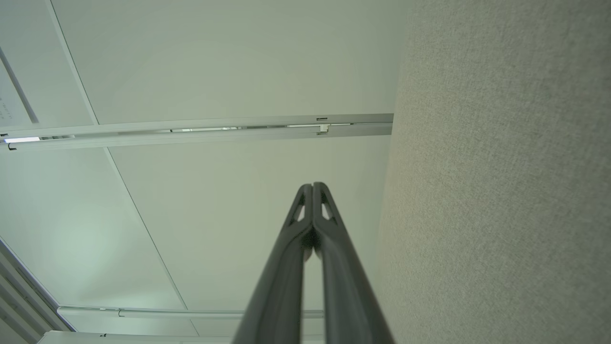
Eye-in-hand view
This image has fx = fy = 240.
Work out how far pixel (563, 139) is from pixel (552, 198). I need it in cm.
~3.1 centimetres
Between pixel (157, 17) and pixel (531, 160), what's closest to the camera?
Pixel (531, 160)
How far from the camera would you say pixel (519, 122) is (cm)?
~13.7 centimetres
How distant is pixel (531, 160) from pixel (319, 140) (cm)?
~46.6 centimetres
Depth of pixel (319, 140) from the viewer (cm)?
~58.3 centimetres
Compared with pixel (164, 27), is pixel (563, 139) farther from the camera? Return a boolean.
False
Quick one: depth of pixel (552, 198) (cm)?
~12.1 centimetres
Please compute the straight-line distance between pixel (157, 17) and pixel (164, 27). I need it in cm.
~2.0 centimetres
